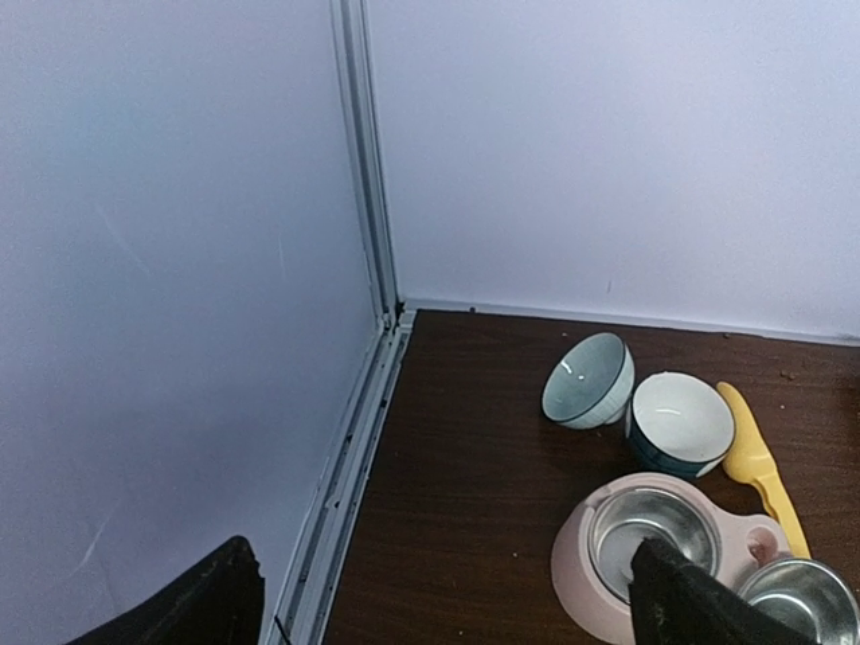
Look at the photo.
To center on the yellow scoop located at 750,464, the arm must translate right.
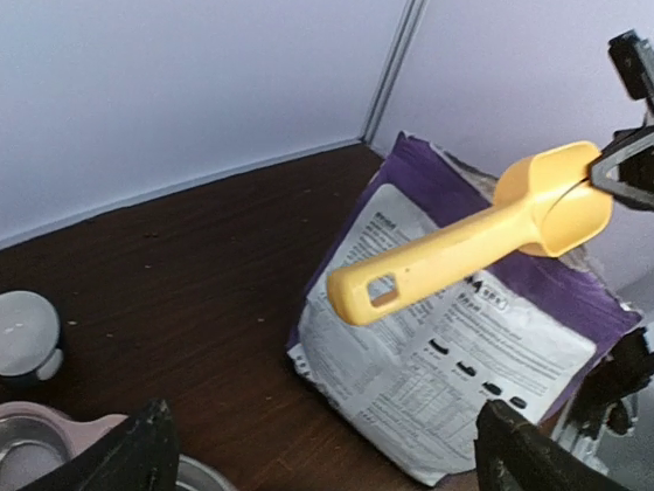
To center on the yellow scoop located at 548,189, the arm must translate right.
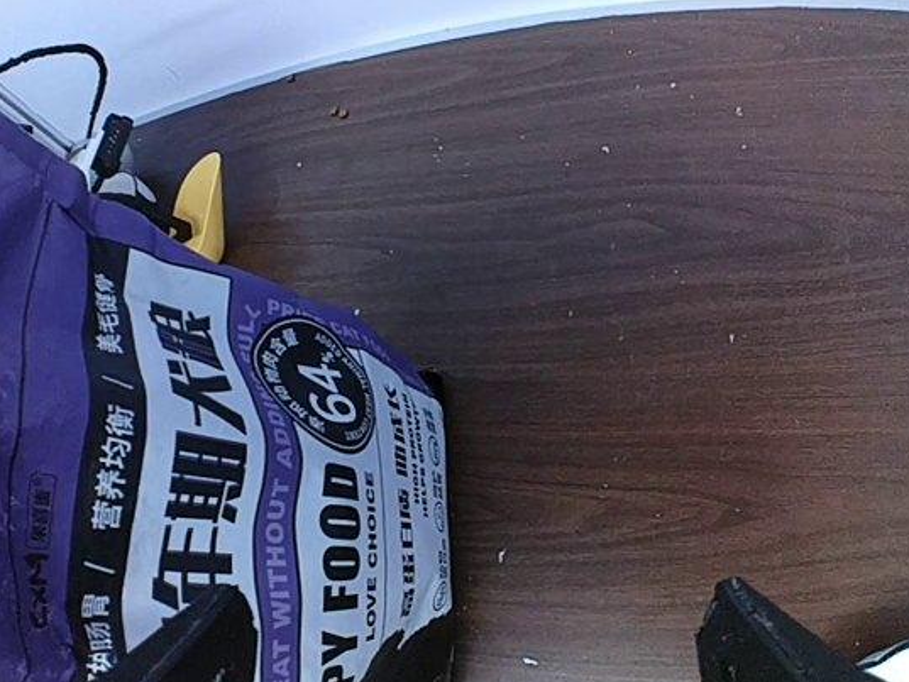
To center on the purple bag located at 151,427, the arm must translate left.
